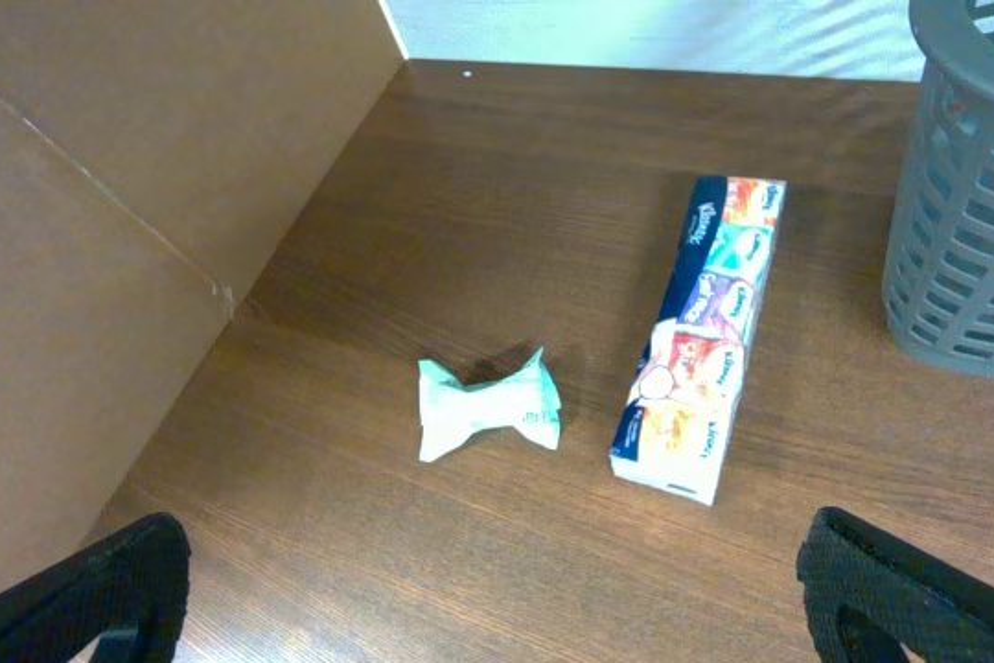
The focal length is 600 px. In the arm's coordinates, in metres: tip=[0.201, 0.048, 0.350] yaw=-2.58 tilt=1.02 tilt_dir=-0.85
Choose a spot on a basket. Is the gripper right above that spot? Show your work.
Basket: pixel (993, 267)
Where the gripper would land: (646, 657)
Gap right in the picture ~ 0.205 m
Gap up in the picture ~ 0.170 m
Picture right, in the arm's axes = (cos(yaw), sin(yaw)) = (cos(-2.58), sin(-2.58)) = (-0.846, -0.533)
Picture up, in the arm's axes = (-sin(yaw), cos(yaw)) = (0.533, -0.846)
Move = gap right * picture right + gap up * picture up = 0.205 * (-0.846, -0.533) + 0.170 * (0.533, -0.846) = (-0.083, -0.253) m
New position = tip + move = (0.201, 0.048) + (-0.083, -0.253) = (0.118, -0.205) m
Length of the move = sqrt((-0.083)**2 + (-0.253)**2) = 0.266 m
Lined up (within 0.02 m)? 0.266 >= 0.02, so no
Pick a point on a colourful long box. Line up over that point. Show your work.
Colourful long box: pixel (669, 448)
Where the gripper would land: (646, 657)
Gap right in the picture ~ 0.031 m
Gap up in the picture ~ 0.123 m
Picture right, in the arm's axes = (cos(yaw), sin(yaw)) = (cos(-2.58), sin(-2.58)) = (-0.846, -0.533)
Picture up, in the arm's axes = (-sin(yaw), cos(yaw)) = (0.533, -0.846)
Move = gap right * picture right + gap up * picture up = 0.031 * (-0.846, -0.533) + 0.123 * (0.533, -0.846) = (0.039, -0.121) m
New position = tip + move = (0.201, 0.048) + (0.039, -0.121) = (0.240, -0.073) m
Length of the move = sqrt(0.039**2 + (-0.121)**2) = 0.127 m
Lined up before the move (within 0.02 m)? 0.127 >= 0.02, so no
